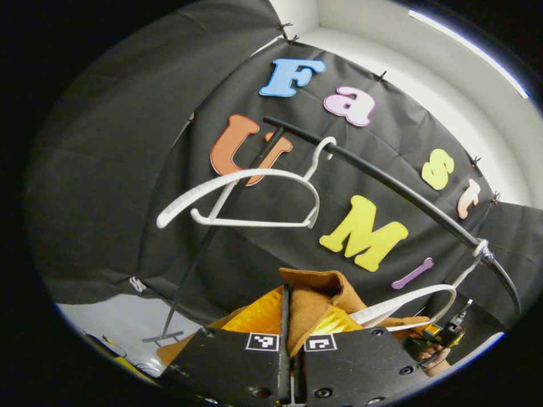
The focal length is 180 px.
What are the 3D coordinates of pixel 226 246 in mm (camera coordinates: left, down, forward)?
(192, 203, 726)

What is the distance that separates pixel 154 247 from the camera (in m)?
0.78

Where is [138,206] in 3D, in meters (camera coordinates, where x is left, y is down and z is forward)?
(0.604, 0.008, 0.653)

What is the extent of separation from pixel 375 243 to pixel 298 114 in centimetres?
67.8

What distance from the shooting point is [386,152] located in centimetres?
60.0

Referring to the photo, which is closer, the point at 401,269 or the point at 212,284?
the point at 401,269

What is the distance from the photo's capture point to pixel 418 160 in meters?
0.56

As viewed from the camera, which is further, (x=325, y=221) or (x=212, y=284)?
(x=212, y=284)

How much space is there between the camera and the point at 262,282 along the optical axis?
28.79 inches

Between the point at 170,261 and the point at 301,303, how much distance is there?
3.165ft

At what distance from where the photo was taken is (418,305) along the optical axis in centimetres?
58.8

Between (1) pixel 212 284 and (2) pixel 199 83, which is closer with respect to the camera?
(2) pixel 199 83

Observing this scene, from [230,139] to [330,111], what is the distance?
43.2 centimetres

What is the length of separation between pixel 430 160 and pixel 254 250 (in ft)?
2.91

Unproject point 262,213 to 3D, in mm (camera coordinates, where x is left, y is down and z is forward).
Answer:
(36, 43, 689)

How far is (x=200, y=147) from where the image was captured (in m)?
0.69

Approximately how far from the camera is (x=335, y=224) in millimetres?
646

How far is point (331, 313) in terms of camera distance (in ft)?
0.27

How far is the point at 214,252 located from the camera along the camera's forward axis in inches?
29.30

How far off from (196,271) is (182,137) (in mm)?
718

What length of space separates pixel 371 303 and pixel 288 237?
1.956 ft
